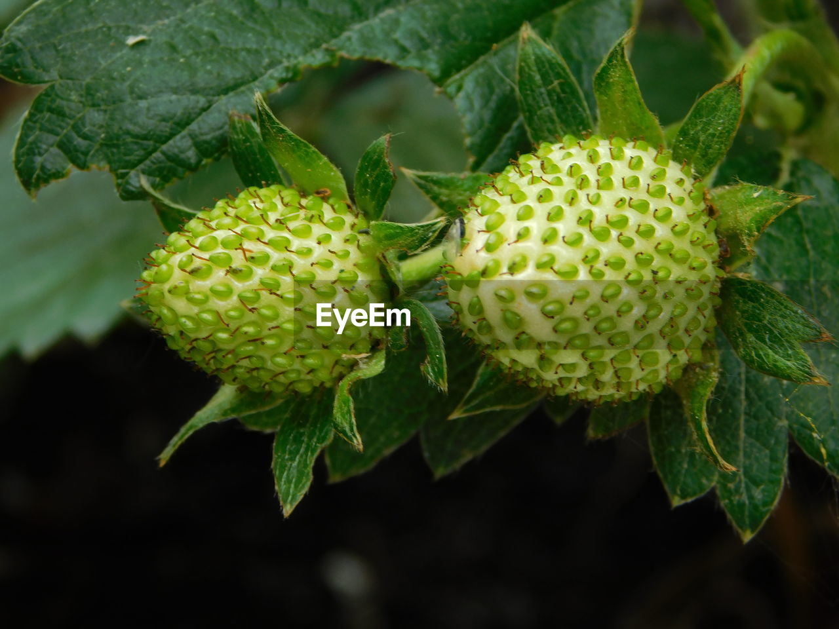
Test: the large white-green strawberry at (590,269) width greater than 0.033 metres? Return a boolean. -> False
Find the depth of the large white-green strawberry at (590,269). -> 10.2 centimetres.
